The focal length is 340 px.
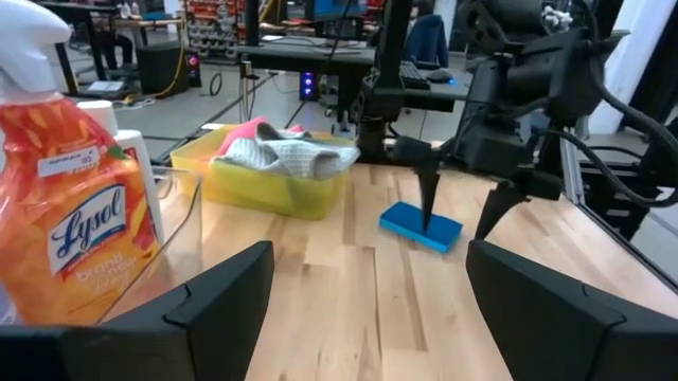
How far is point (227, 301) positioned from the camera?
0.237 ft

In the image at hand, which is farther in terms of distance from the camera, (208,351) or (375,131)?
(375,131)

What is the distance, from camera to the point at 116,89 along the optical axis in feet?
12.723

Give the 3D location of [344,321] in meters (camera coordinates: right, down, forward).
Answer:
(0.003, 0.127, 0.339)

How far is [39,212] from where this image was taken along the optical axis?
235mm

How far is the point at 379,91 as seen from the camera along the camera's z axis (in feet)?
2.017

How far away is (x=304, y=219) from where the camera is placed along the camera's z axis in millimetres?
498

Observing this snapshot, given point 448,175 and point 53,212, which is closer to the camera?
point 53,212

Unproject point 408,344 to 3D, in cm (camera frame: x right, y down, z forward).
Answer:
(6.2, 14.2, 32.0)

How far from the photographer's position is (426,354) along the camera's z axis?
312mm

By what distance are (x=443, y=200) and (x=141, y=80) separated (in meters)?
4.595

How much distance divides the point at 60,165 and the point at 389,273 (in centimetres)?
32.6

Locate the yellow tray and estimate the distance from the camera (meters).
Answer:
(278, 182), 0.480 meters

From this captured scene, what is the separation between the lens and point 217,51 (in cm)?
531.0

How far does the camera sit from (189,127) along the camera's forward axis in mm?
3369

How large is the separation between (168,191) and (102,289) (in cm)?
27.1

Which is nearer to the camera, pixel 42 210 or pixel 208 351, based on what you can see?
pixel 208 351

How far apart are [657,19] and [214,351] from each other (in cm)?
456.6
